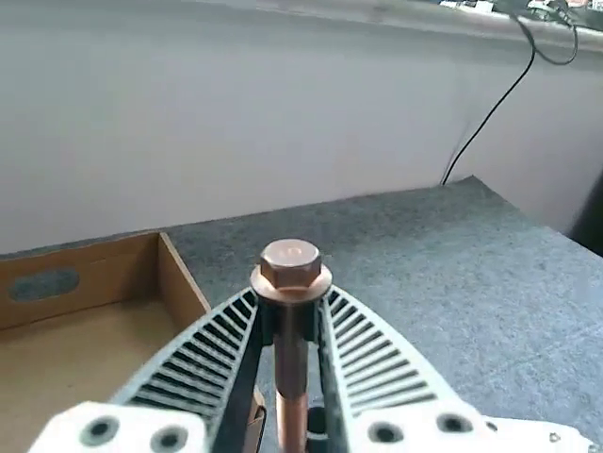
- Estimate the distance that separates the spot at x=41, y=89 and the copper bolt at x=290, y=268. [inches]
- Somewhere around 13.6 in.
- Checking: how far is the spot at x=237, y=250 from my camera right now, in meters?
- It's roughly 0.451 m from the lens.
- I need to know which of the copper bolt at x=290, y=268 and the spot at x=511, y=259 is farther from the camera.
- The farther one is the spot at x=511, y=259.
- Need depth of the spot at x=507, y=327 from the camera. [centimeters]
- Somewhere near 44.0 cm.
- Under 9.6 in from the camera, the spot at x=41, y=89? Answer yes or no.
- No
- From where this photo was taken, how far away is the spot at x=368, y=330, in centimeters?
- 9.3 cm.
